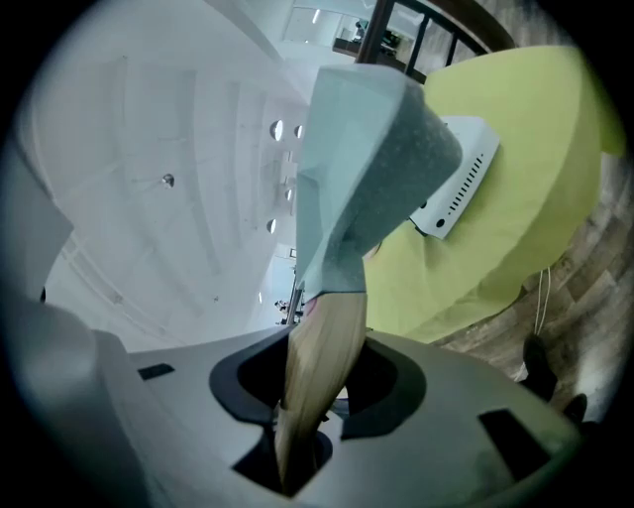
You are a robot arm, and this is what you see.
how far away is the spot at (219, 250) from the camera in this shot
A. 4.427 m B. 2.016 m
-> A.
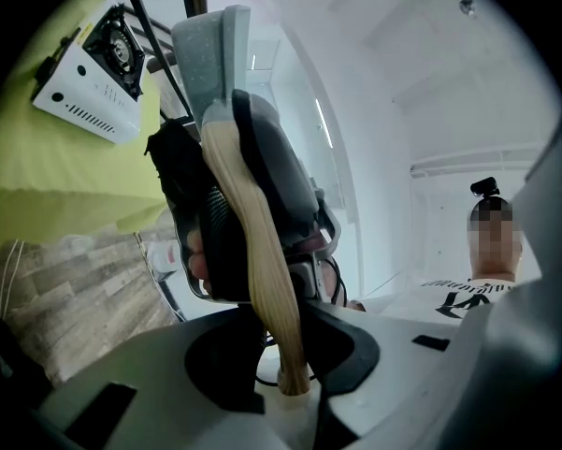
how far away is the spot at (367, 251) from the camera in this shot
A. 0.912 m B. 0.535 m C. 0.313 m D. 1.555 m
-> D.
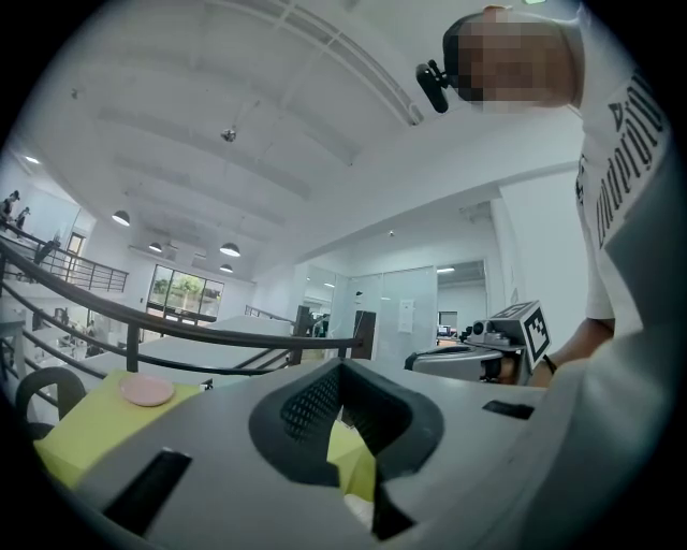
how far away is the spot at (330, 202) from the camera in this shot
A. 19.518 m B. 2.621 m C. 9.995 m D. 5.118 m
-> B.
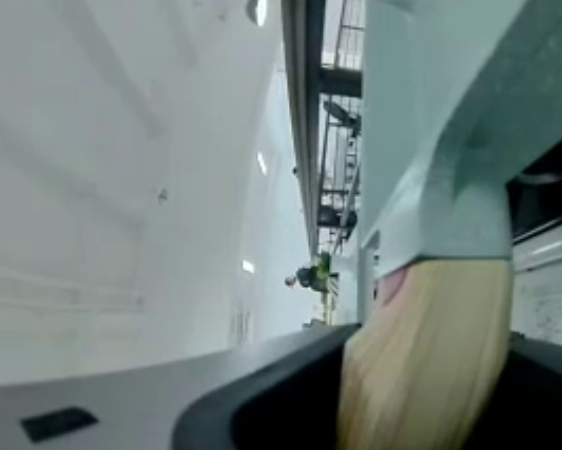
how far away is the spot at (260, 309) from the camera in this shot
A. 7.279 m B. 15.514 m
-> A.
